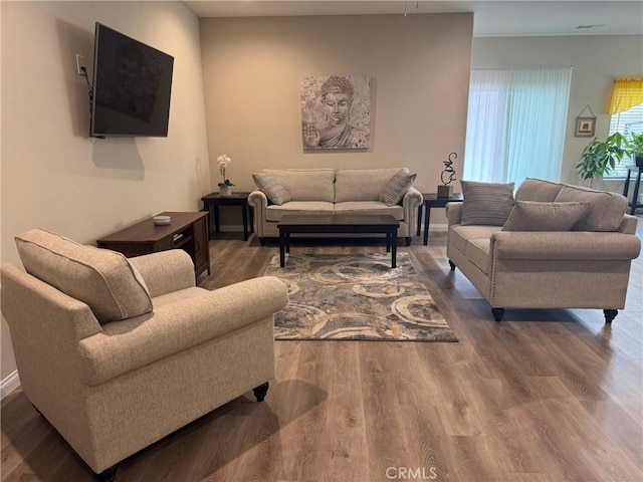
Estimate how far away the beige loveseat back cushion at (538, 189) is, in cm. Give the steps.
Endpoints: (517, 188), (559, 191)
True size ≈ 35.4 cm
Size in pixels = √((559 - 517)² + (191 - 188)²) = 42 px
Focal length ≈ 430 px
Distance from the camera = focal length · true size / size in pixels = 430 · 35.4 / 42 = 362.4 cm
